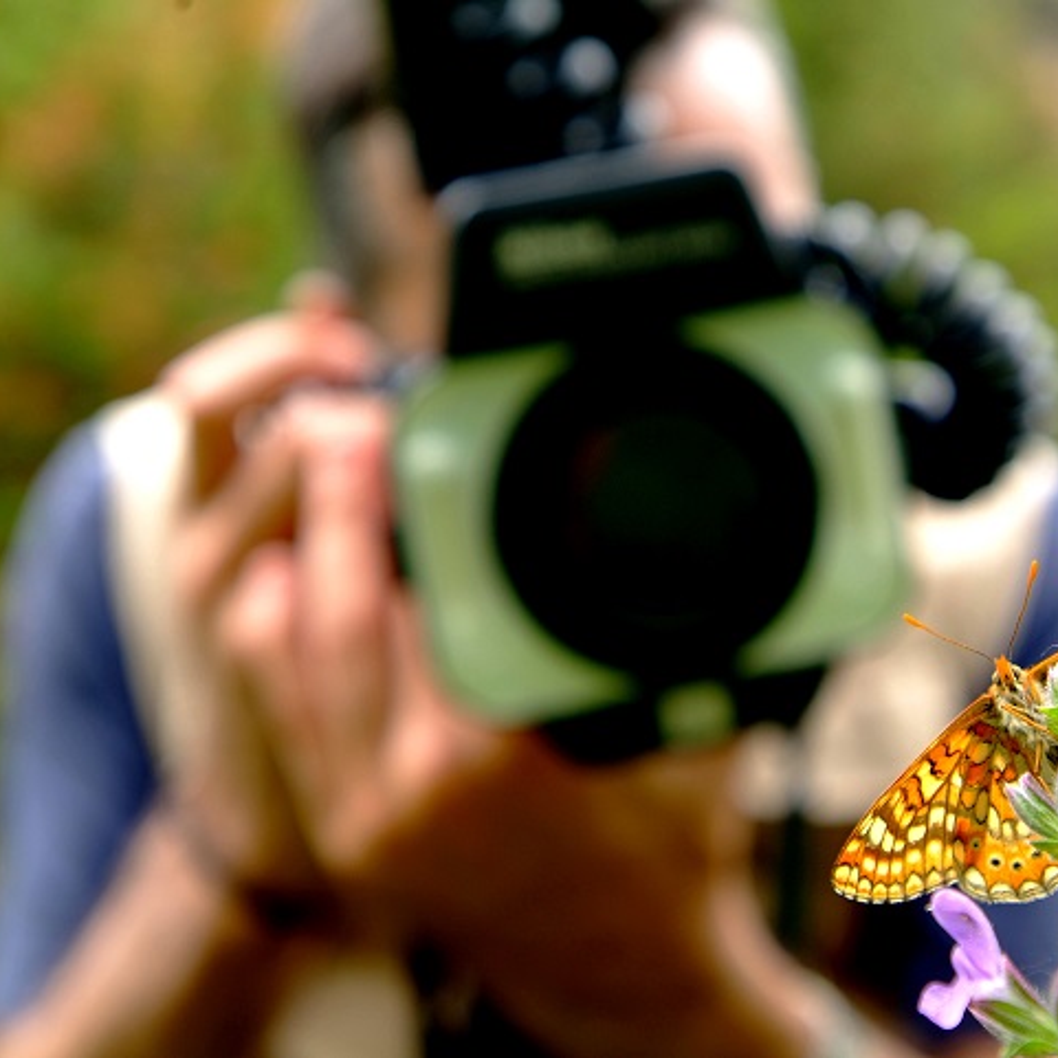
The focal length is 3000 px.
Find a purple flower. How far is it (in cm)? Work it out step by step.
Position in the image: (964, 960)
Edge pixels: (953, 1028), (966, 898)
Apparent span = sqrt((966 - 953)^2 + (1028 - 898)^2) = 131 px
True span: about 1.2 cm
Depth = focal length * true span / apparent span = 3000 * 1.2 / 131 = 27.5 cm
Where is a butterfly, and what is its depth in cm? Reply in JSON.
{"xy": [997, 753], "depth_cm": 26.5}
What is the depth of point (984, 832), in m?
0.262
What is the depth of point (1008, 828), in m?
0.261
